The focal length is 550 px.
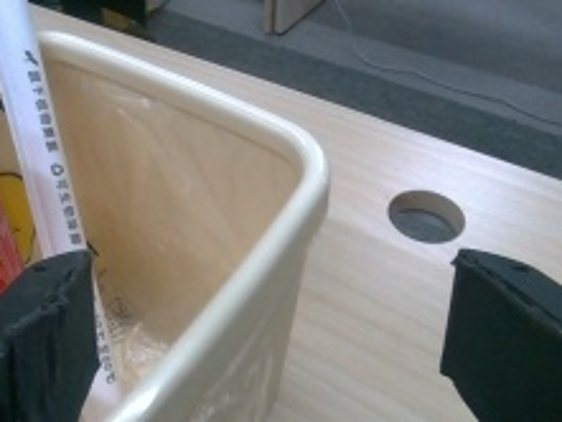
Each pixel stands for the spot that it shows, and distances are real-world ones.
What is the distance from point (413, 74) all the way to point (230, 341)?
5.480 ft

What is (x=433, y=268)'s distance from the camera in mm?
349

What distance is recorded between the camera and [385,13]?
197.4 cm

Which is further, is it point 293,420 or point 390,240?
point 390,240

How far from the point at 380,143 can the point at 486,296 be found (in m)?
0.35

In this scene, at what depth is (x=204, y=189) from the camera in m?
0.24

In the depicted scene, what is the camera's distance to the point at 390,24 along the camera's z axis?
191.9 cm

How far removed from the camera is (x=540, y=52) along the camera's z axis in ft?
6.00

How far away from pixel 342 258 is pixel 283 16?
63.13 inches

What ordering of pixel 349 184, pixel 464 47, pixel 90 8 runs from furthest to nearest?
pixel 464 47, pixel 90 8, pixel 349 184

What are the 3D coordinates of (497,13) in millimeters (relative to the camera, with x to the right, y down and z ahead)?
(724, -665, 1999)

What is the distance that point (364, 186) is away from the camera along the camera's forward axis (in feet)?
1.30

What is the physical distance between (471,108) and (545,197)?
1.28 metres

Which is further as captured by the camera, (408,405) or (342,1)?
(342,1)

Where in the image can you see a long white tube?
(31, 102)

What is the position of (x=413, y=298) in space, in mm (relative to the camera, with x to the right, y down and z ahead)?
(76, 52, 332)

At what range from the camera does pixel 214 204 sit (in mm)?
240

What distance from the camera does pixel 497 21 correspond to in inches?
77.22
